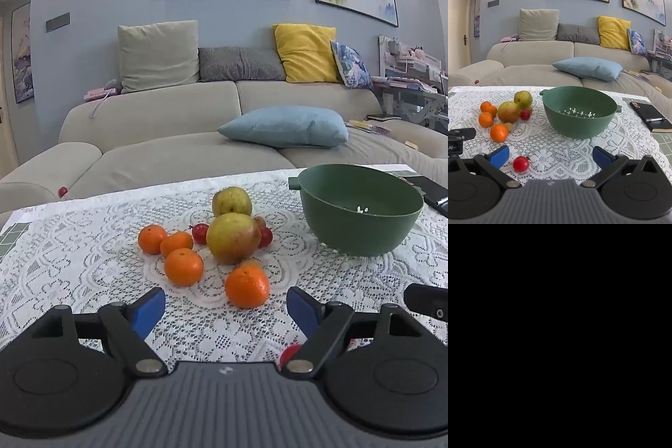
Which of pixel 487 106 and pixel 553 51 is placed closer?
pixel 487 106

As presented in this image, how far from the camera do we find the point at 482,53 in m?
1.407

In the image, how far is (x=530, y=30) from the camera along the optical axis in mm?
1218

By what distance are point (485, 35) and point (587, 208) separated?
6.324 ft

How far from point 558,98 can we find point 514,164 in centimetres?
24.9

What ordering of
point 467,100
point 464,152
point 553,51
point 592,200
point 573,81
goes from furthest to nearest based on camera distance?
point 553,51 > point 573,81 > point 467,100 > point 464,152 > point 592,200

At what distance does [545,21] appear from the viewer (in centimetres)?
118.2

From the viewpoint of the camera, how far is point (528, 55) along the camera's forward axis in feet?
4.117

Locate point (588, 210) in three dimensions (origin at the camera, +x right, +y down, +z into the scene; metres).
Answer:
(0.012, 0.037, 0.038)

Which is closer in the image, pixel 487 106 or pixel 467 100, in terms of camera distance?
pixel 487 106

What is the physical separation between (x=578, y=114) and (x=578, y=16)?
141.5 cm

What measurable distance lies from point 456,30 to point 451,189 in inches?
123.58

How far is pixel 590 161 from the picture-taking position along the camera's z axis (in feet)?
0.844

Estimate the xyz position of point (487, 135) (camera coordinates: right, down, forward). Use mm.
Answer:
(-193, 63, 303)

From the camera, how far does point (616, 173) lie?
0.216 ft

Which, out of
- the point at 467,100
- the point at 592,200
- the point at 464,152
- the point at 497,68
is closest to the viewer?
the point at 592,200

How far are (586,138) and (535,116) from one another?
181 mm

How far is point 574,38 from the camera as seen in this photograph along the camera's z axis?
4.120 feet

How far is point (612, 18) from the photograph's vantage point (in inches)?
44.92

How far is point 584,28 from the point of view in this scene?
4.076 ft

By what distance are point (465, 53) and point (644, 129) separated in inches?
132.49

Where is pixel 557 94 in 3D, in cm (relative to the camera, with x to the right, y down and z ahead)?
(-0.8, -5.5, 40.0)

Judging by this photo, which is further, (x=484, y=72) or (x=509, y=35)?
(x=509, y=35)
